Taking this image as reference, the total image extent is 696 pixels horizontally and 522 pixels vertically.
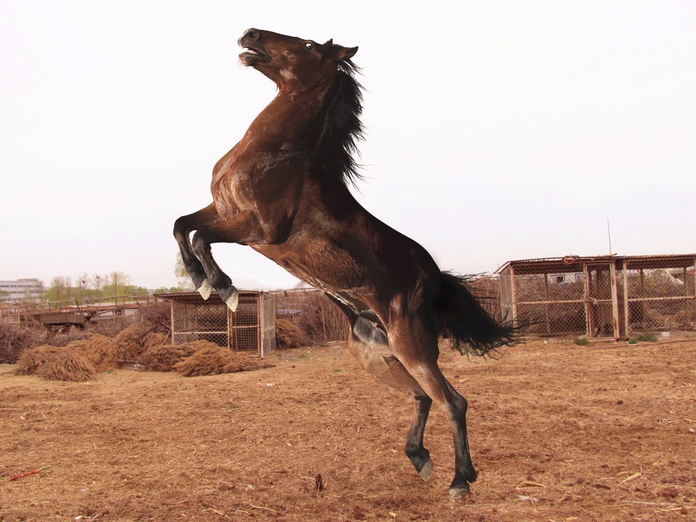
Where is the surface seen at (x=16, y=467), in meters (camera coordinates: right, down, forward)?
(-3.12, 1.94, 5.08)

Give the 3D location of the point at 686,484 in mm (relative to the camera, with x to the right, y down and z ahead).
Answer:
(2589, 1710, 4078)

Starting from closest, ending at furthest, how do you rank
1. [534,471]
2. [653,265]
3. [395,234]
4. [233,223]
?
[233,223]
[395,234]
[534,471]
[653,265]

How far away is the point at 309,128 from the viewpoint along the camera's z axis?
3.17 m

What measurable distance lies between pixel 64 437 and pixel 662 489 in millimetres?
6144

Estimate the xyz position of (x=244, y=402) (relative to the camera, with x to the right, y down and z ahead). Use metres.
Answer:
(-1.63, 2.22, 8.46)

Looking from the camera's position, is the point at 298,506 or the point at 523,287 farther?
the point at 523,287

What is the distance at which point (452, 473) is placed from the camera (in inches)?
177

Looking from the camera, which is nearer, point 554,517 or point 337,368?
point 554,517

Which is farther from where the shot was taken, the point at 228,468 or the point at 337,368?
the point at 337,368

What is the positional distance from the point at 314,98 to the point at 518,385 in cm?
725

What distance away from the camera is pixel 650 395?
775 centimetres

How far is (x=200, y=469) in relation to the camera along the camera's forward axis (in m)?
4.89

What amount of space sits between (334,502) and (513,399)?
4.59 metres

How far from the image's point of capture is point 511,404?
7422 mm

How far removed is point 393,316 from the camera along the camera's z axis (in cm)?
338

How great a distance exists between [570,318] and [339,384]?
11553 mm

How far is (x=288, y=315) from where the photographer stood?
2001cm

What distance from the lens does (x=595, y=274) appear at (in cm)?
1858

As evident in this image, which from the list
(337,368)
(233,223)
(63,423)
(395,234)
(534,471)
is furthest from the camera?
(337,368)

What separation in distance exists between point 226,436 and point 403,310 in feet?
12.4

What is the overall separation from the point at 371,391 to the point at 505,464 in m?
4.32

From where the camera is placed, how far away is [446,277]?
3794mm
